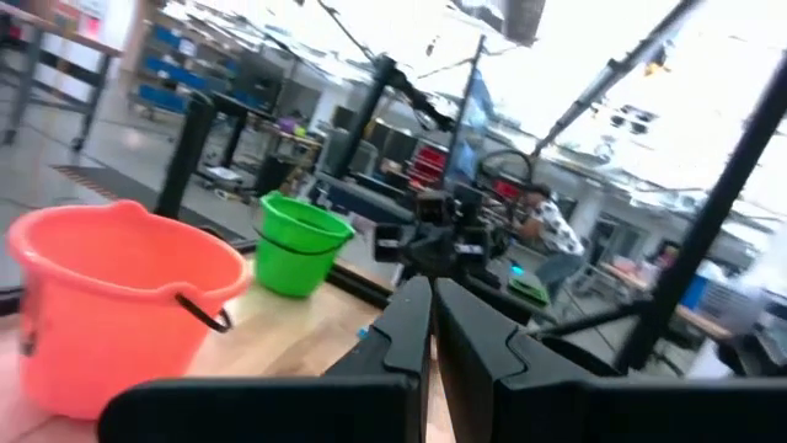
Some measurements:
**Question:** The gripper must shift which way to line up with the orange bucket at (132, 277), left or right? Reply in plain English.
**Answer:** To line up with the orange bucket at (132, 277), the gripper must shift left.

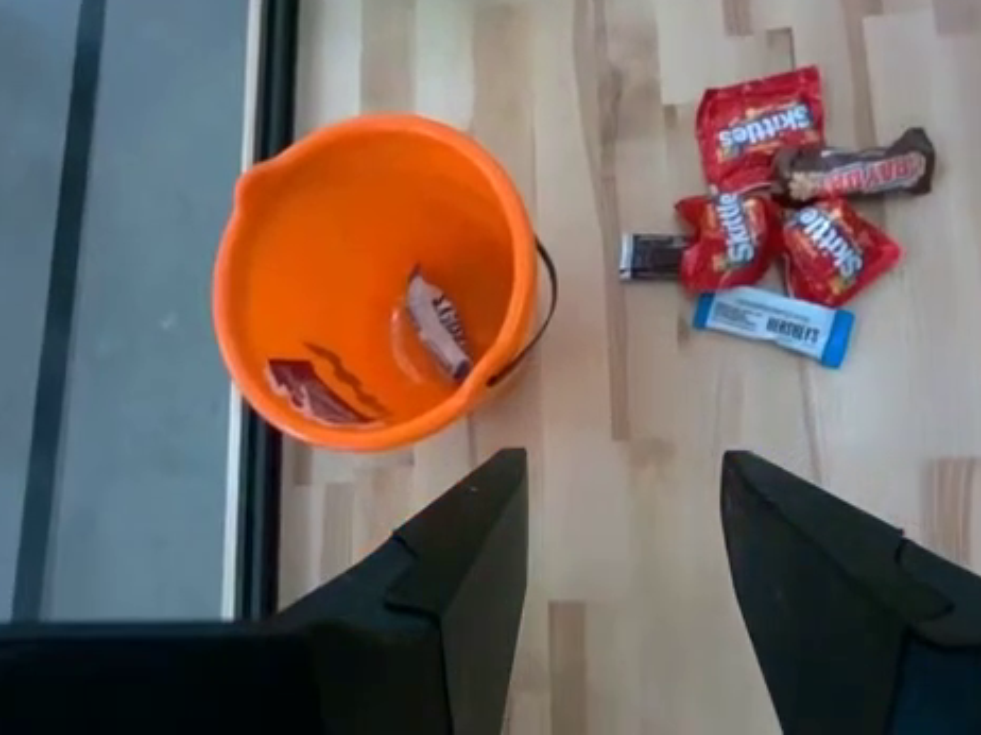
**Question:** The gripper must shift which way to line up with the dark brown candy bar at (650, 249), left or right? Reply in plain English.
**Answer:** To line up with the dark brown candy bar at (650, 249), the gripper must shift right.

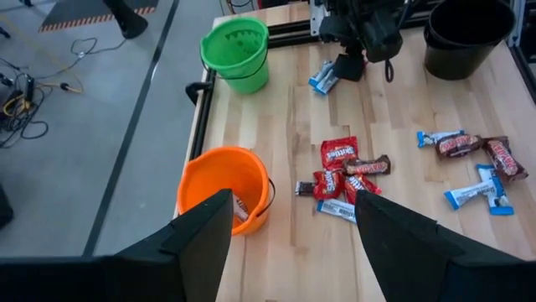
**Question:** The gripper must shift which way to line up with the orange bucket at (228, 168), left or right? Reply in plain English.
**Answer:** To line up with the orange bucket at (228, 168), the gripper must shift left.

